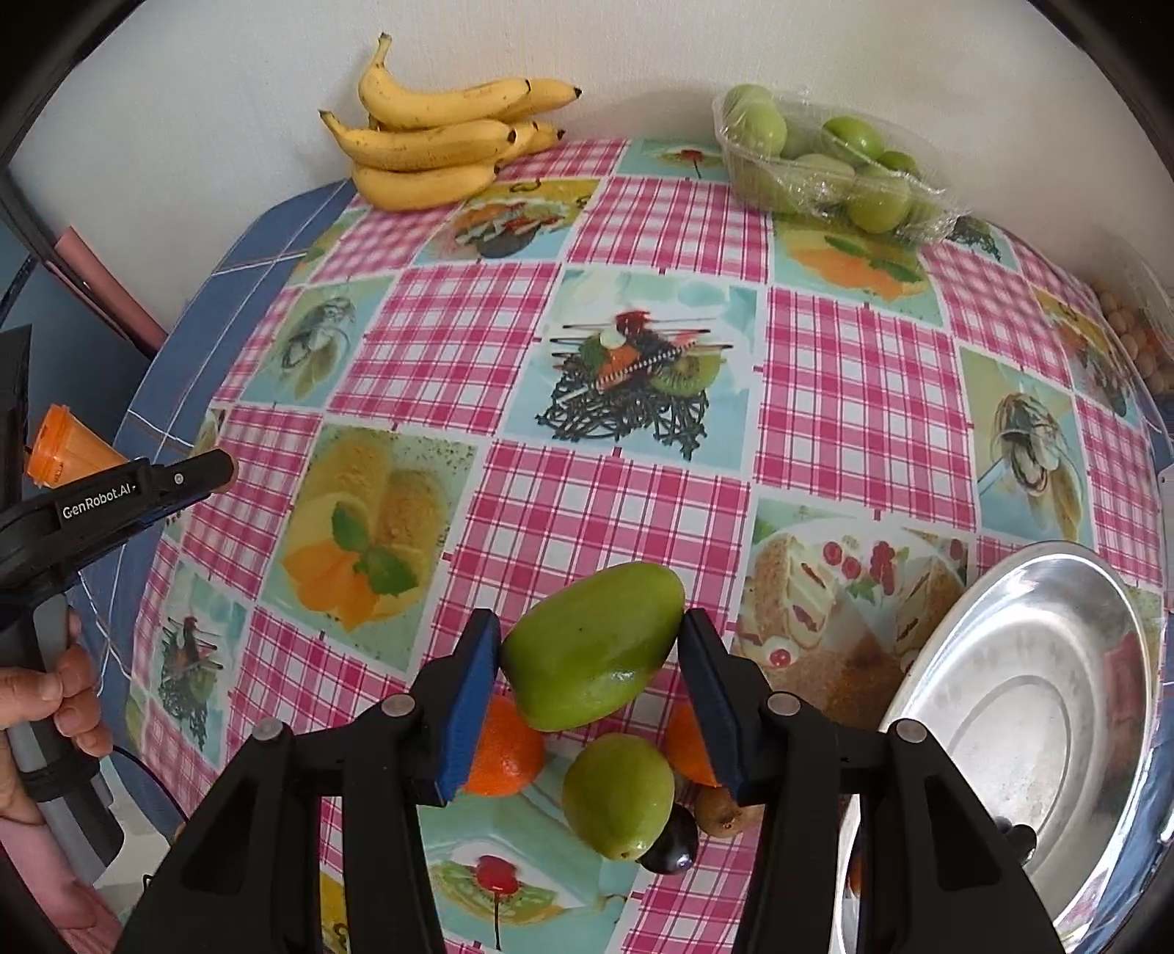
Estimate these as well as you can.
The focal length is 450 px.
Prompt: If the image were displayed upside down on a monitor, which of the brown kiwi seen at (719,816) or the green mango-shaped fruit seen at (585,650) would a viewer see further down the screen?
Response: the green mango-shaped fruit

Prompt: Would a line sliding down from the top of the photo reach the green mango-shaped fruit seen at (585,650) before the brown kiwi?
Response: yes

